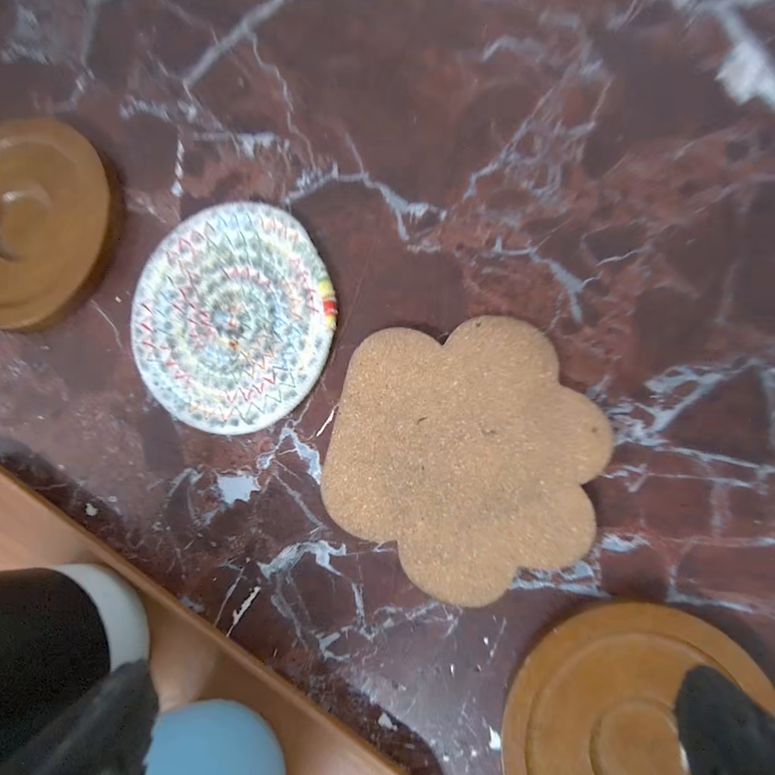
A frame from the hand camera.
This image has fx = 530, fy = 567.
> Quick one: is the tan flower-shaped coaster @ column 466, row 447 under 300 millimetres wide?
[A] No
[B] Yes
[B]
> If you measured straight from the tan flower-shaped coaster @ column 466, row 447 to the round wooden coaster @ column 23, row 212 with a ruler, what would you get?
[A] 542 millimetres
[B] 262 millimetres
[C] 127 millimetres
[B]
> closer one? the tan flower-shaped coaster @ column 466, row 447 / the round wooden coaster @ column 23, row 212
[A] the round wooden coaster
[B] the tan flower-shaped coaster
[B]
